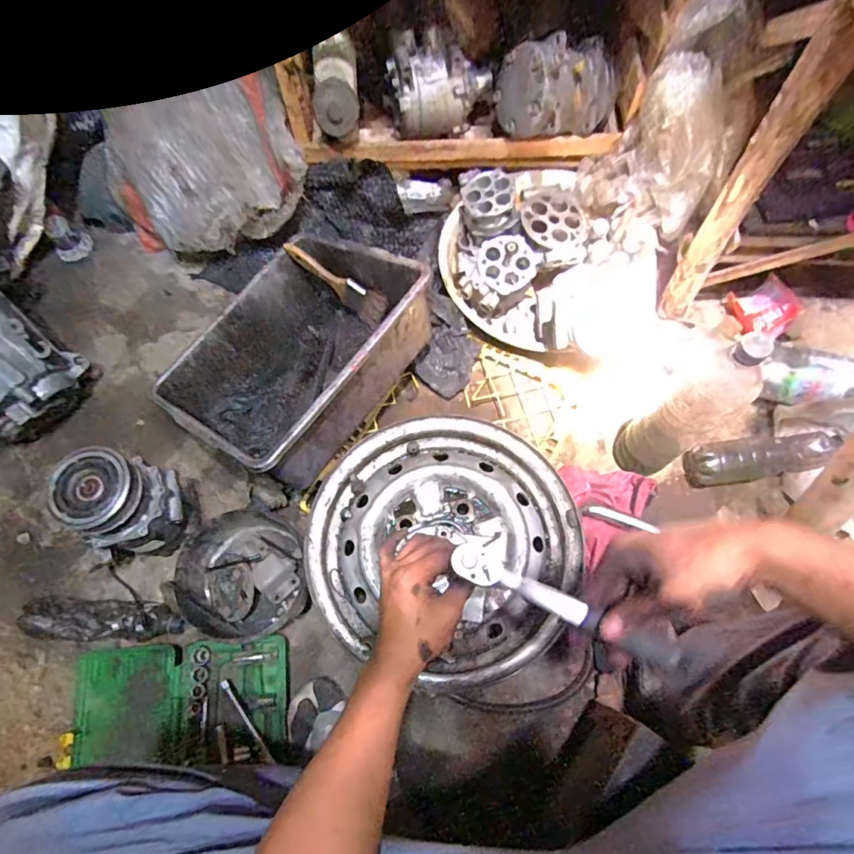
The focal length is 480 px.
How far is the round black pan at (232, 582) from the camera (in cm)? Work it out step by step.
Edge pixels: (170, 583), (306, 583)
Physical span ≈ 21.1 cm
Span in the image = 306 − 170 = 136 px
Depth = focal length × physical span / span in the image = 480 × 21.1 / 136 = 74.5 cm
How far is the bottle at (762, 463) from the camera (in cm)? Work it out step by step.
Edge pixels: (682, 470), (843, 443)
Physical span ≈ 26.0 cm
Span in the image = √((843 − 682)² + (470 − 443)²) = 163 px
Depth = focal length × physical span / span in the image = 480 × 26.0 / 163 = 76.6 cm
